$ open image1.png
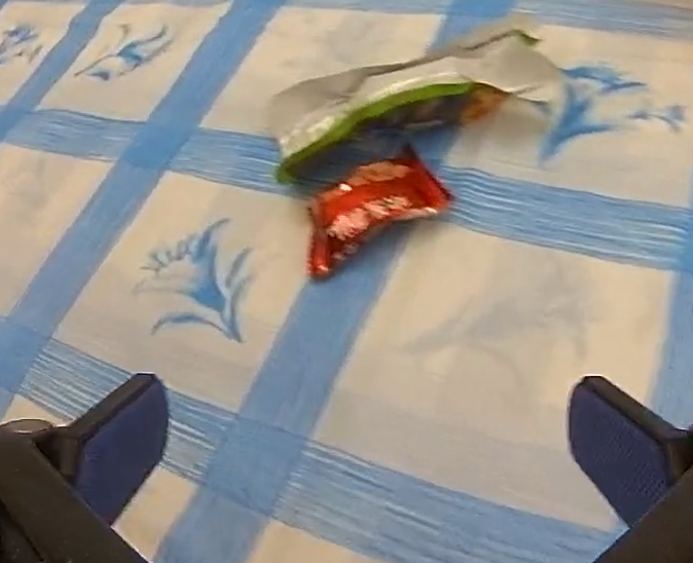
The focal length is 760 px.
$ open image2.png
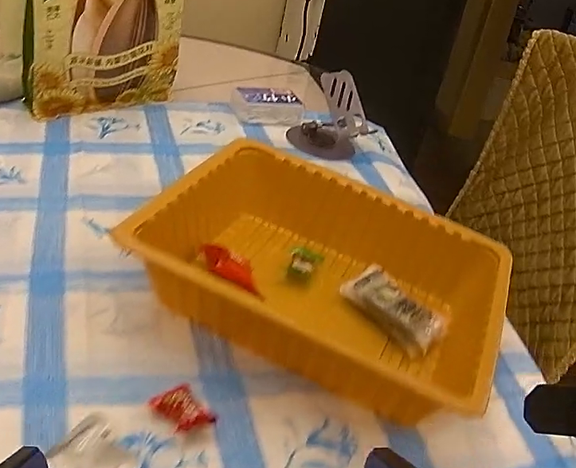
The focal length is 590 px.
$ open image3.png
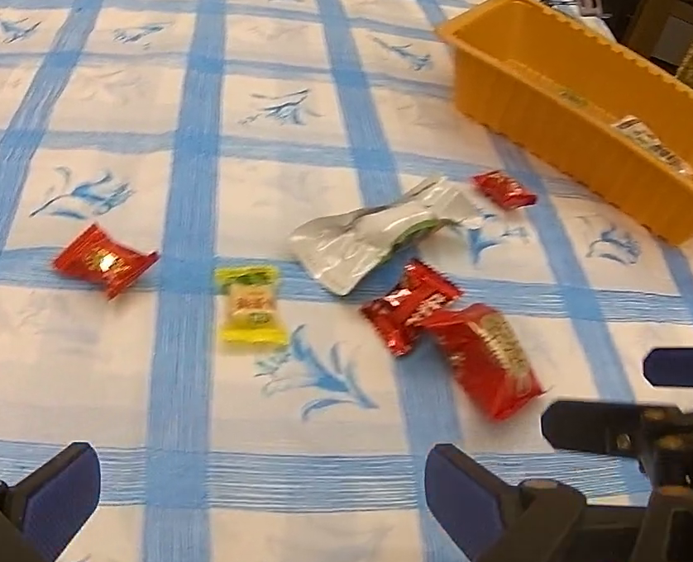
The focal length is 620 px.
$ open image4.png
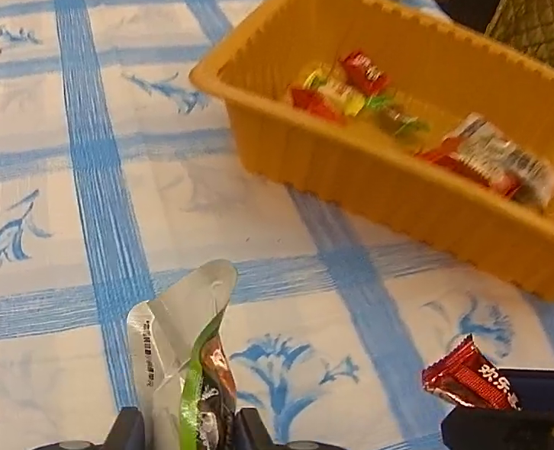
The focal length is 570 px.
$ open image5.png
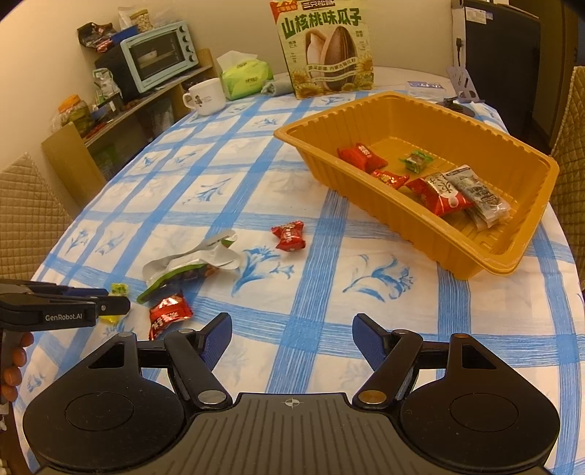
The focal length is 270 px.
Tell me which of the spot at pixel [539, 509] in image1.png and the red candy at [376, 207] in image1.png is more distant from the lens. The red candy at [376, 207] in image1.png
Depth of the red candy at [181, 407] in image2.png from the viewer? 0.357 m
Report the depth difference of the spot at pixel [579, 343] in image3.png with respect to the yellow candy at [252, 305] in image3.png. 0.052 m
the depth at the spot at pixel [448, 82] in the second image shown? 3.001 m
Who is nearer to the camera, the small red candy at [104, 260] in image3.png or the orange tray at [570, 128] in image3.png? The small red candy
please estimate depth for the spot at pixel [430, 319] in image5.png 0.189 m
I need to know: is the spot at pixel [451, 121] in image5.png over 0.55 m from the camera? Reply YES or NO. NO
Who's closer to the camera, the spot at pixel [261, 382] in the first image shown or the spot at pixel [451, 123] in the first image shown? The spot at pixel [261, 382] in the first image shown
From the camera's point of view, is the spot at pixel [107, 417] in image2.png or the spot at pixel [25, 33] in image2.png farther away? The spot at pixel [25, 33] in image2.png
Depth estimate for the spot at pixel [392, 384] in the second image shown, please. 0.372 m
